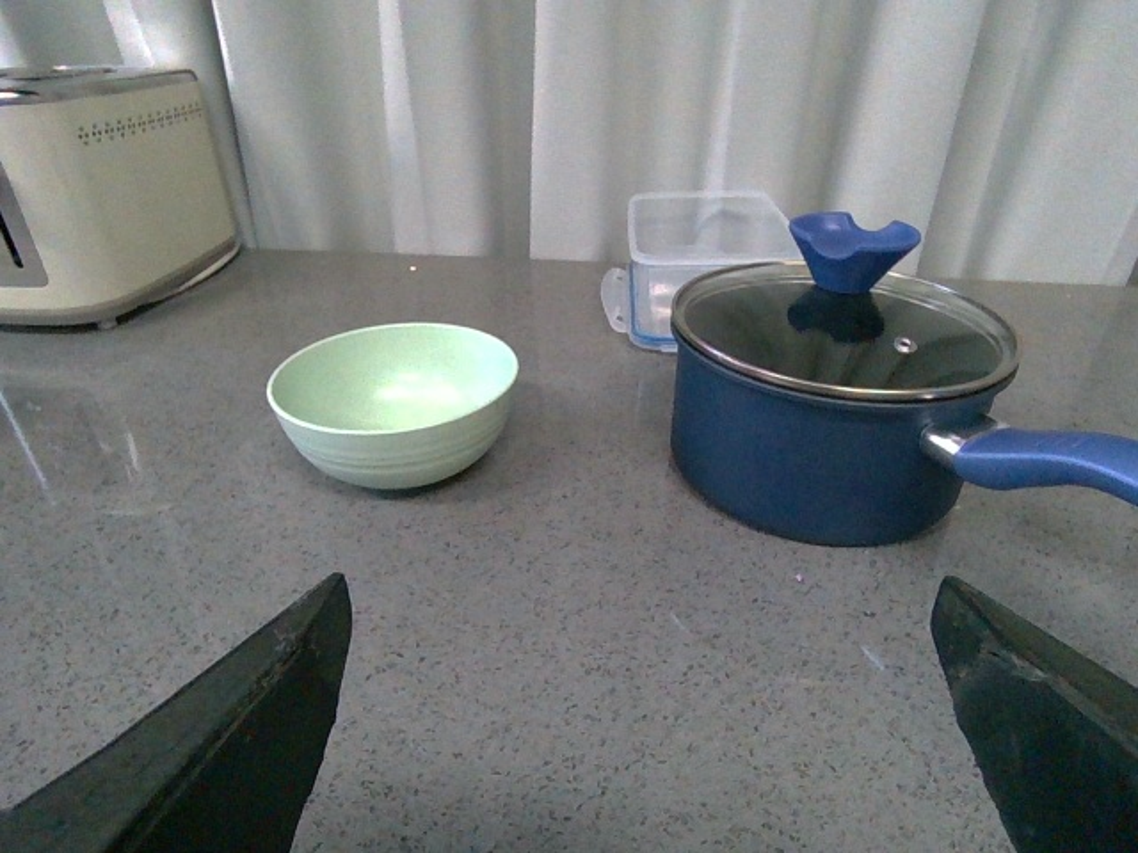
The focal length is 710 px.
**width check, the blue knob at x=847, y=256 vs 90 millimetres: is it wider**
no

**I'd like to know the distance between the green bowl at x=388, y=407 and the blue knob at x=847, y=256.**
27.5 centimetres

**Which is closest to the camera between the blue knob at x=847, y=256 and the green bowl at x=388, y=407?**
the blue knob

